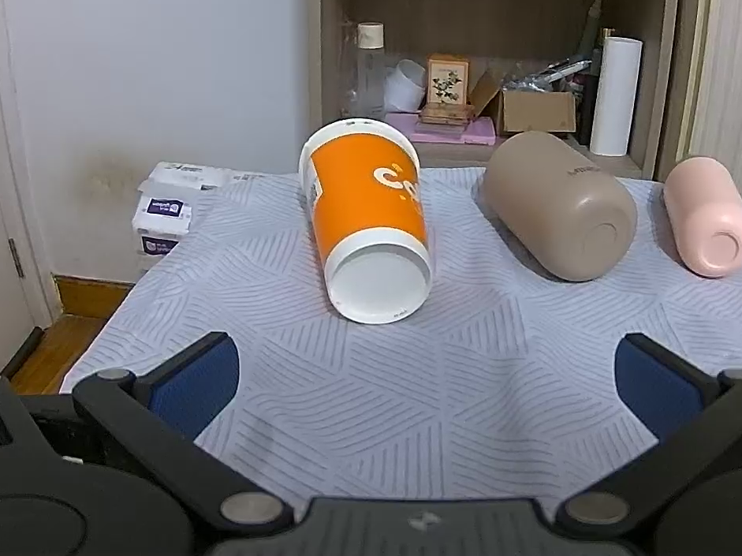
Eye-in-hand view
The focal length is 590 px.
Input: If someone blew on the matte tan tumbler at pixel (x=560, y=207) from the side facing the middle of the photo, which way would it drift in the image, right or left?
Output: right
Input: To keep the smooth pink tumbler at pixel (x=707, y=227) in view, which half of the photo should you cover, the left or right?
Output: left
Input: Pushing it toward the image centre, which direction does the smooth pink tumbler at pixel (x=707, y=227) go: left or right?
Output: left
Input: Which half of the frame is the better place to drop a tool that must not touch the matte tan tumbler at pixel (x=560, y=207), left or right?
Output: left
